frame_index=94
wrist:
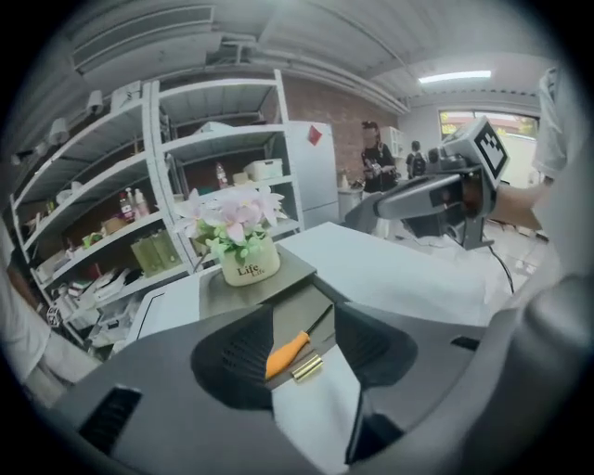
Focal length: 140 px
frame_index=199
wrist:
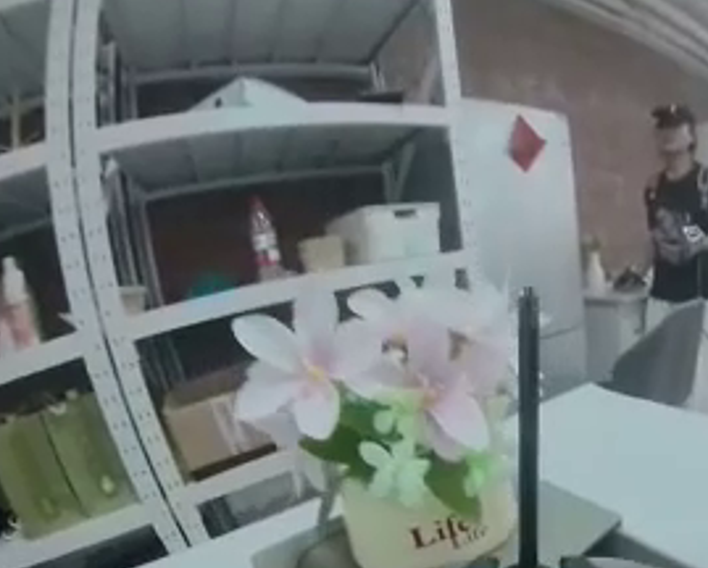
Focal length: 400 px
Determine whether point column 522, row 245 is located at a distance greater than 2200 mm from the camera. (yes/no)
no
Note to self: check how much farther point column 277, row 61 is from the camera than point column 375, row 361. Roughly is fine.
1413 mm
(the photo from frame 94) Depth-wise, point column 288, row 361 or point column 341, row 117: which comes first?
point column 288, row 361
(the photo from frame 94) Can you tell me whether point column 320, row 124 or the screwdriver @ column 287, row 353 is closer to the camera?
the screwdriver @ column 287, row 353
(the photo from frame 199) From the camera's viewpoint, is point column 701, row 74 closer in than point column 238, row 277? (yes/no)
no
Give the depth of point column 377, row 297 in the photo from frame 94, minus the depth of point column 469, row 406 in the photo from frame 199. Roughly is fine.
78 mm
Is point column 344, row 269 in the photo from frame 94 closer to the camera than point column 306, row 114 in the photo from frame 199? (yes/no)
yes
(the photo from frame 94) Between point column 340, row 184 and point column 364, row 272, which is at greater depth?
point column 340, row 184
